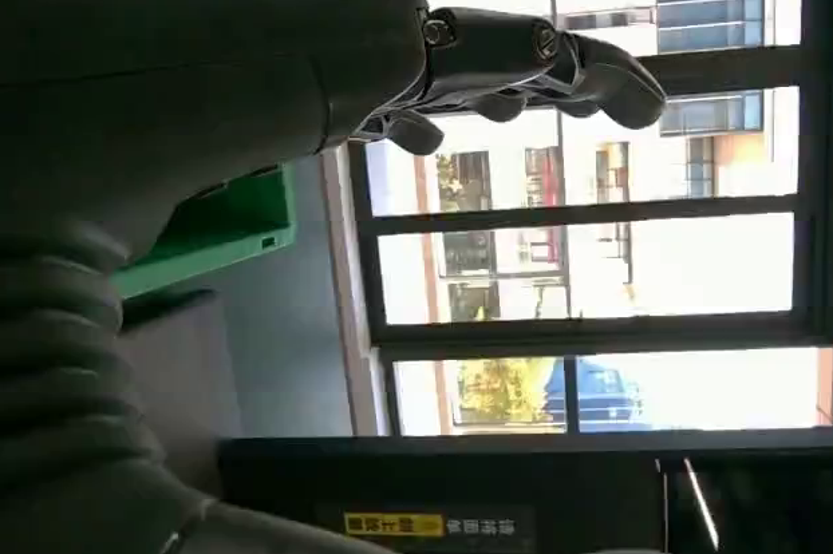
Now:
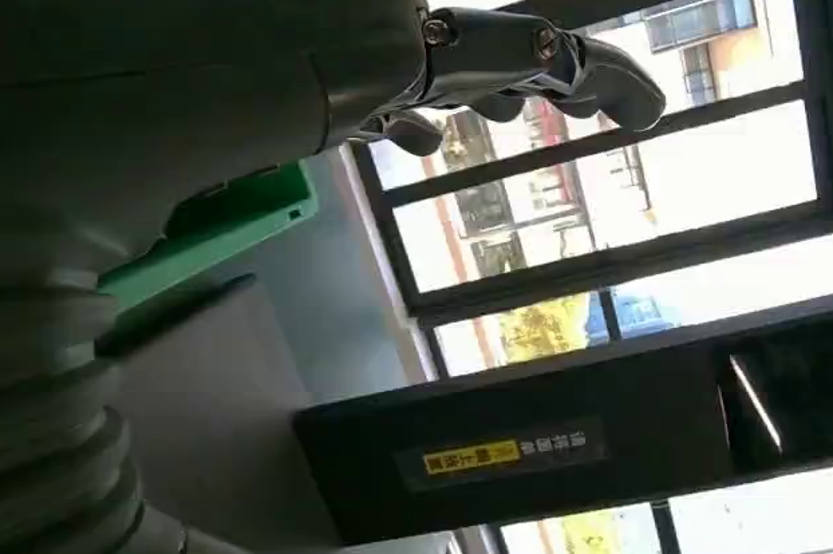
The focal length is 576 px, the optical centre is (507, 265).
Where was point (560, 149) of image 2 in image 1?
[555, 211]
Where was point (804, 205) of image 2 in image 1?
[778, 313]
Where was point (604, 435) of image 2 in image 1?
[535, 529]
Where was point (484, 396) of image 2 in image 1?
[421, 464]
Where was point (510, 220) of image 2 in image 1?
[493, 267]
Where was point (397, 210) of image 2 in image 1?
[382, 238]
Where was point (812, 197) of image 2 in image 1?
[787, 307]
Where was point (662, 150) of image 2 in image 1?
[653, 231]
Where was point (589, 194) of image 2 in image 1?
[574, 259]
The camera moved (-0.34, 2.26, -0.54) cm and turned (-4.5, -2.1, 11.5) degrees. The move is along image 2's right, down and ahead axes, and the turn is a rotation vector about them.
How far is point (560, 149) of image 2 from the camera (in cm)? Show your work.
Match in image 1: (555, 211)
Lens distortion: small
With the camera's turn undone = (555, 211) rotated by (4.5, 2.1, -11.5) degrees = (560, 154)
Disparity in y = 154 - 149 = 5 px, too small to triangulate
Estimated depth ~ 204.0 cm
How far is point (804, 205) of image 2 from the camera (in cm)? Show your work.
Match in image 1: (778, 313)
Lens distortion: small
With the camera's turn undone = (778, 313) rotated by (4.5, 2.1, -11.5) degrees = (804, 210)
Disparity in y = 210 - 205 = 5 px, too small to triangulate
Estimated depth ~ 197.4 cm
